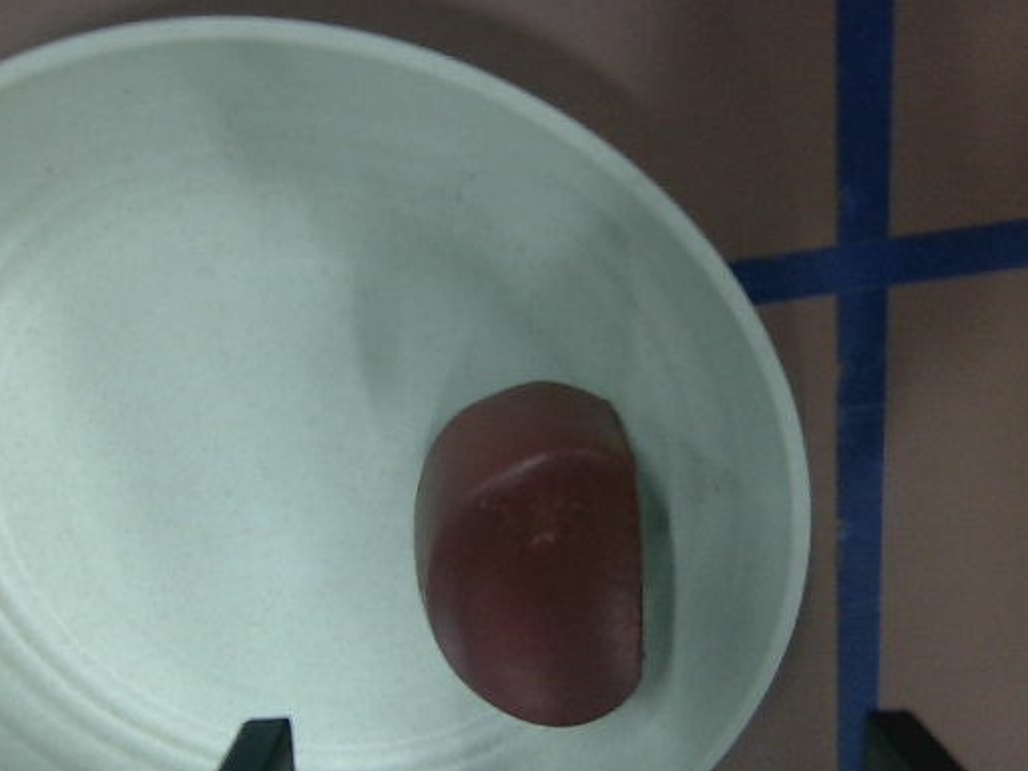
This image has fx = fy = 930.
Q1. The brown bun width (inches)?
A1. That'd be about 1.6 in.

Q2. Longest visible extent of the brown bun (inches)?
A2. My estimate is 2.6 in.

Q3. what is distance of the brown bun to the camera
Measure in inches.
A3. I'd say 6.3 in.

